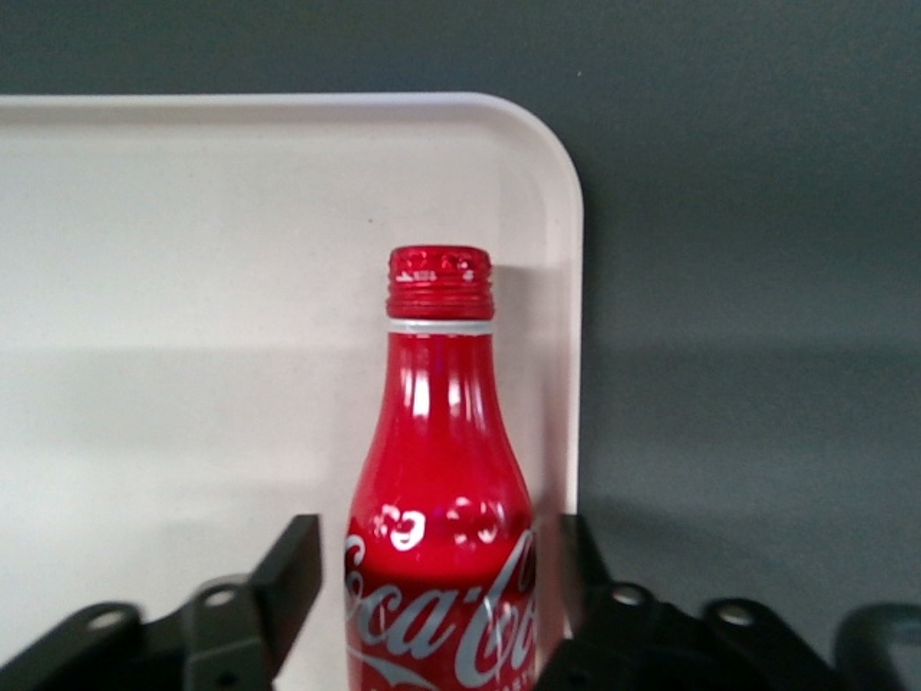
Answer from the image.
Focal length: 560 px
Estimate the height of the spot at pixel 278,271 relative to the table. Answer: around 0.0 in
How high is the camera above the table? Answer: around 6.9 in
